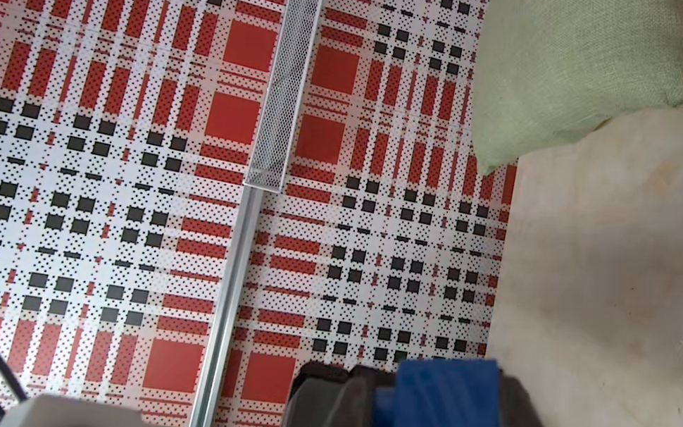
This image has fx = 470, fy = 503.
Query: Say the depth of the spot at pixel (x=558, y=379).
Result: 0.556 metres
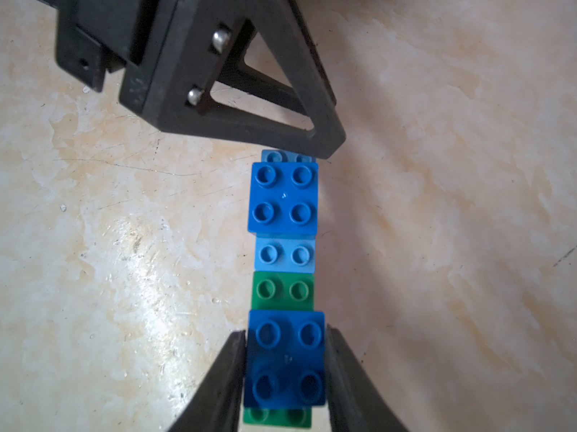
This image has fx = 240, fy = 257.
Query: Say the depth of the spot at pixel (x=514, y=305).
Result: 0.194 metres
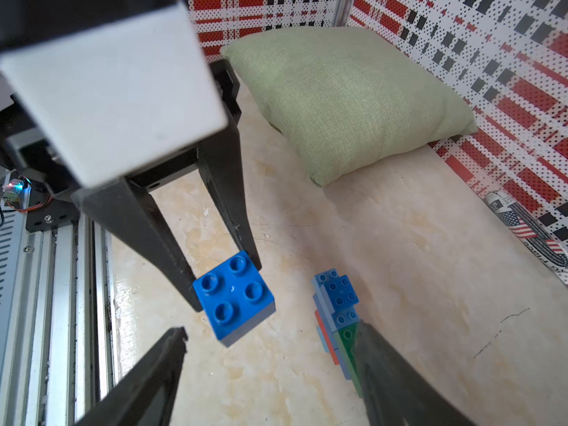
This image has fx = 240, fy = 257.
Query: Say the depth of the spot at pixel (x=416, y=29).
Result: 0.586 metres
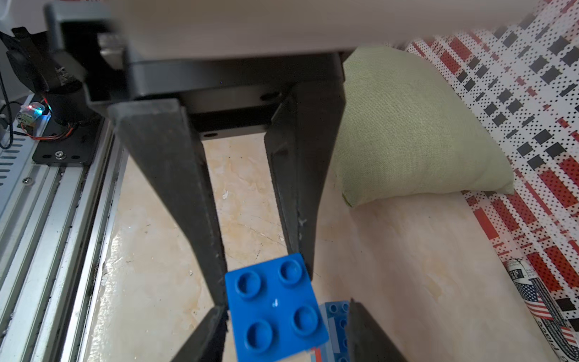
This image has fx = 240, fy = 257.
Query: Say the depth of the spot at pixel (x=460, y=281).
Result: 0.442 metres
